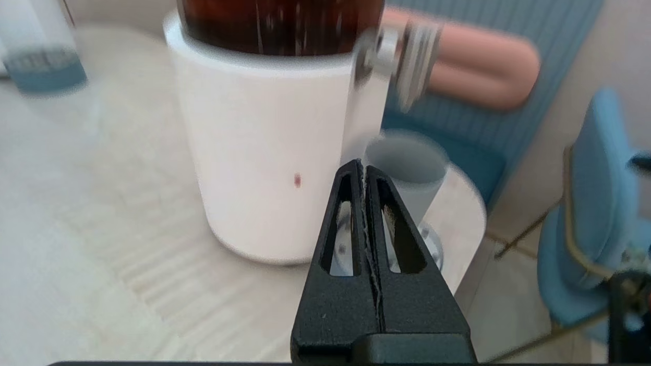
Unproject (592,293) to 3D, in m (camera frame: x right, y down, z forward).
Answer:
(0.584, 0.241, 0.729)

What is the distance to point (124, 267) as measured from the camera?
0.39 metres

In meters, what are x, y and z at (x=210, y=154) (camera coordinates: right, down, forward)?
(-0.110, -0.028, 0.328)

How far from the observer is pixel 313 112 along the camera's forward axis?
0.28 metres

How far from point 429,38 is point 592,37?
968mm

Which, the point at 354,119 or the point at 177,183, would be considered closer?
the point at 354,119

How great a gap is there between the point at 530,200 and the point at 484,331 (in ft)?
1.69

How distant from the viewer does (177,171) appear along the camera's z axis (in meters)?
0.53

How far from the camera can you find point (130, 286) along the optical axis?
0.37m

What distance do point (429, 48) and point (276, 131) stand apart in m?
0.13

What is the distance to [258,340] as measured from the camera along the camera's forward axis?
332mm

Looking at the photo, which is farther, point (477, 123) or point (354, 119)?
point (477, 123)

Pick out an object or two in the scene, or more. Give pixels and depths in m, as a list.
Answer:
- cup (408, 170): 0.350 m

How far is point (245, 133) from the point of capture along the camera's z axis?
0.29 meters

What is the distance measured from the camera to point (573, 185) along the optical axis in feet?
2.64

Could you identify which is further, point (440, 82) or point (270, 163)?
point (440, 82)

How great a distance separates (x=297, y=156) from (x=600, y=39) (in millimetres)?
1039

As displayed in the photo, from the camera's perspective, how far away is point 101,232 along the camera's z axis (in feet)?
1.40
